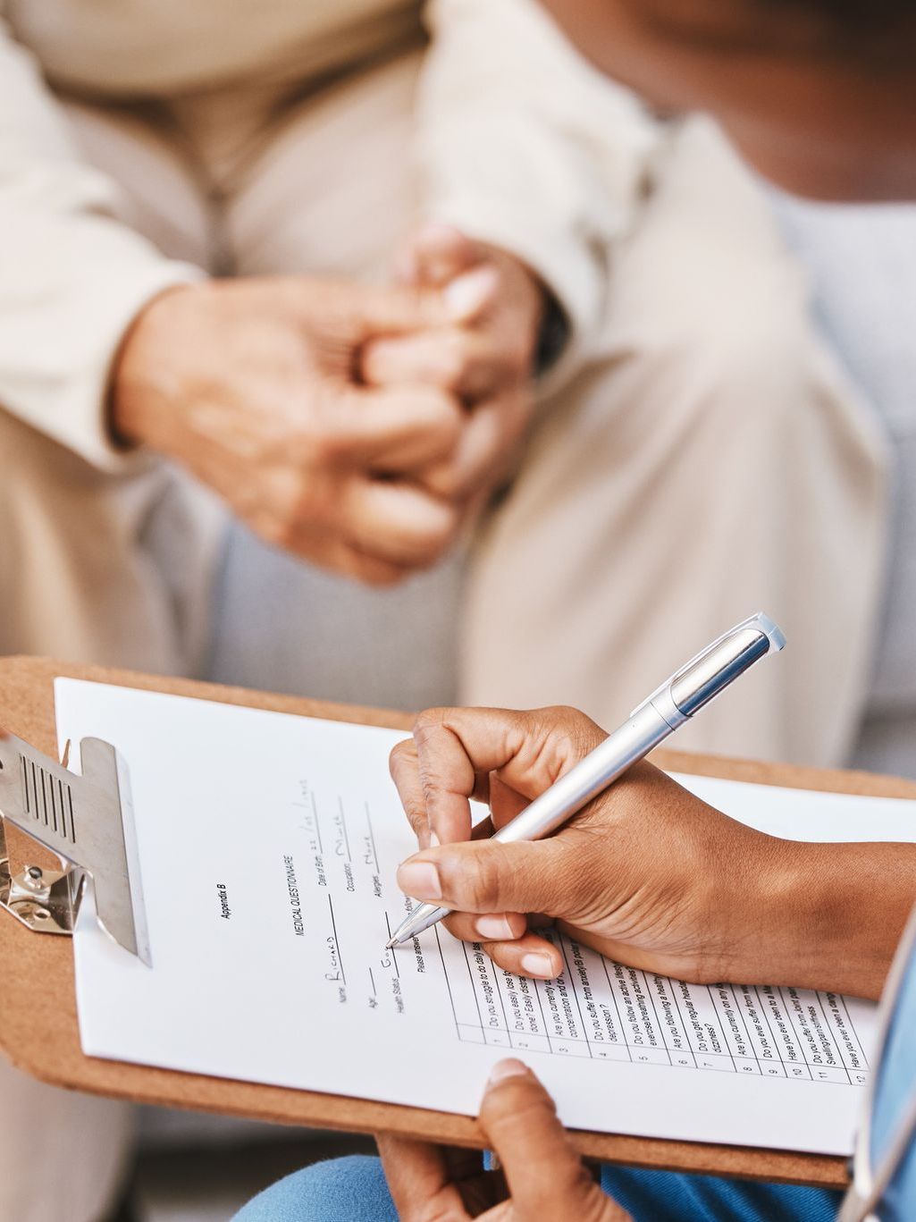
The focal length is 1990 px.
Query: How far back from the lens is the silver pen @ column 629, row 741?
Result: 50.0 centimetres
Query: How far back from the lens is the pen clip @ column 715, row 644?
Result: 50.2 centimetres
Query: need distance the silver pen @ column 629, row 741 to the pen clip @ column 715, row 644
Result: 3.3 centimetres
Query: Range to the point at column 59, row 697?
Result: 55.1 centimetres
